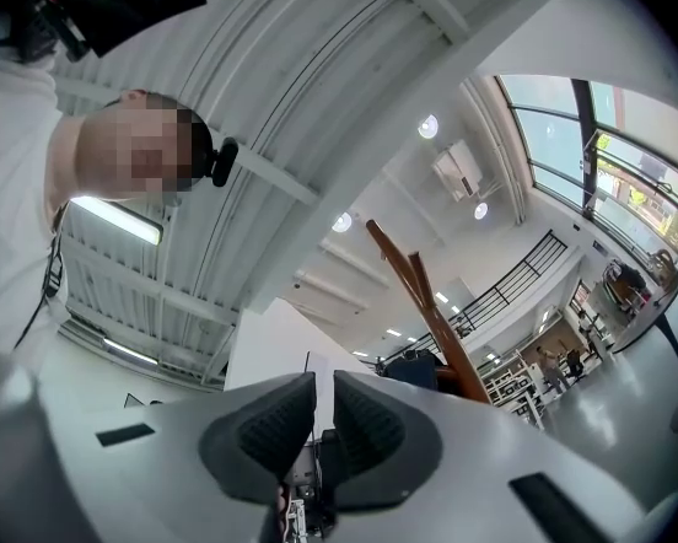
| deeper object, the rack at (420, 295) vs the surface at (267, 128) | The surface at (267, 128). |
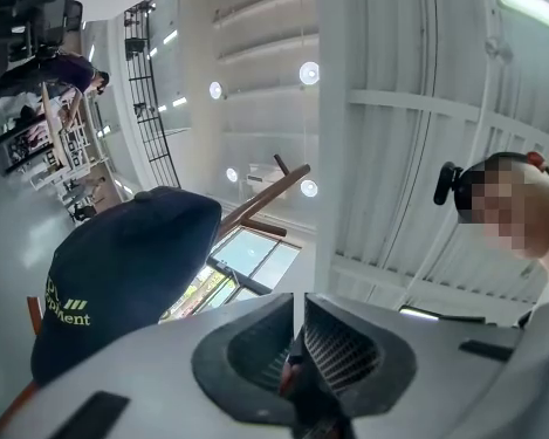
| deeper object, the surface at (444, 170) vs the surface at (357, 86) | The surface at (357, 86). |
